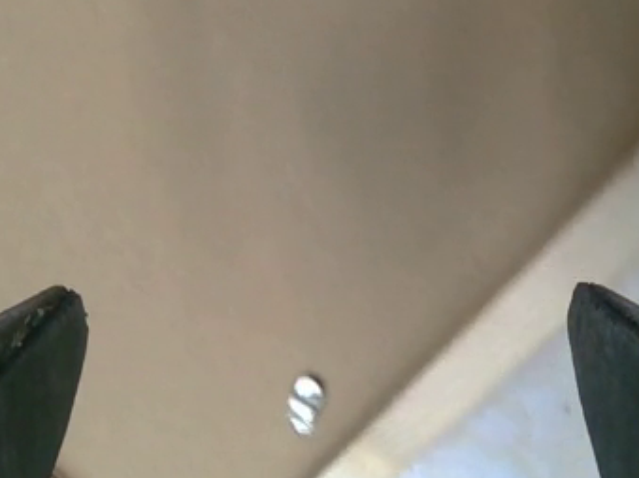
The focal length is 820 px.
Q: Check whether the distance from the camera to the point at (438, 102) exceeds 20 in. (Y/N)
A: N
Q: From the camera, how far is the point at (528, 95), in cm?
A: About 18.3 cm
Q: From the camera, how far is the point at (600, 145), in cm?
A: About 17.9 cm
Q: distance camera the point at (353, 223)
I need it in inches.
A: About 8.6 in
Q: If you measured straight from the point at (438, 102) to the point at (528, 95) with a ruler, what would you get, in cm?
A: About 2.2 cm
